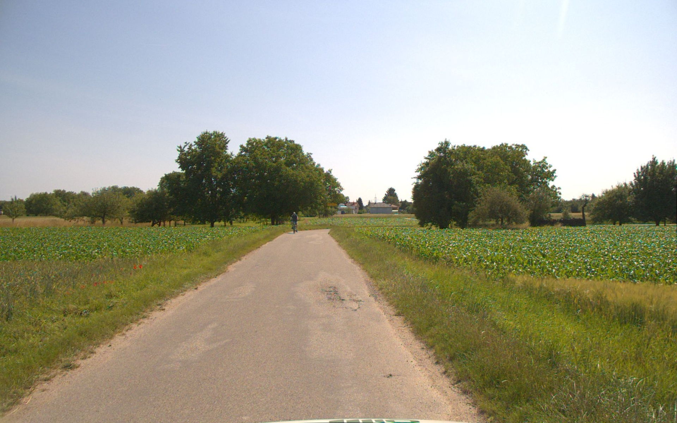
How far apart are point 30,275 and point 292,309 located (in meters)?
5.27

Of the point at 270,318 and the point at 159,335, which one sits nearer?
the point at 159,335

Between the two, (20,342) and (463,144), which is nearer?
(20,342)

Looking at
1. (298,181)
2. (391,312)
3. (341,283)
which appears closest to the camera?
(391,312)

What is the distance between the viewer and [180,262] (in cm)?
1612

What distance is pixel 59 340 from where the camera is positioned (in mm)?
6300

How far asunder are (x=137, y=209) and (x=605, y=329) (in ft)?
250

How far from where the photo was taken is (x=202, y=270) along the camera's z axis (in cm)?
1404

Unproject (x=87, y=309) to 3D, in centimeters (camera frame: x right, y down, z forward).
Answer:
(-386, 145, 857)

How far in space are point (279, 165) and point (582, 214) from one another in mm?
42652

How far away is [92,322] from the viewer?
7.34m

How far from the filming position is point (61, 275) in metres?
11.1

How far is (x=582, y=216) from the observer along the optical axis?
79.9 m

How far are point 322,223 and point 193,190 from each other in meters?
19.2

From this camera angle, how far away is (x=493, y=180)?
68.2 meters

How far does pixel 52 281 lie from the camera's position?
32.8 feet

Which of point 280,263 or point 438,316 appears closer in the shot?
point 438,316

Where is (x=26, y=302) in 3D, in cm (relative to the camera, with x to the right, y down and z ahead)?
(-492, 140, 883)

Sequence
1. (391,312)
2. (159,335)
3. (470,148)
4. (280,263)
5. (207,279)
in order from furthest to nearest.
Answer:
1. (470,148)
2. (280,263)
3. (207,279)
4. (391,312)
5. (159,335)

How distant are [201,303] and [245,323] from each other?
2203 mm

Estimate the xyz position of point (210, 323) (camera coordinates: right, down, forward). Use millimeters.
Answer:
(-1834, 1505, 7811)

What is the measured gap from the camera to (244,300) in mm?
9881

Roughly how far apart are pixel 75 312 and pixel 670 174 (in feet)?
281
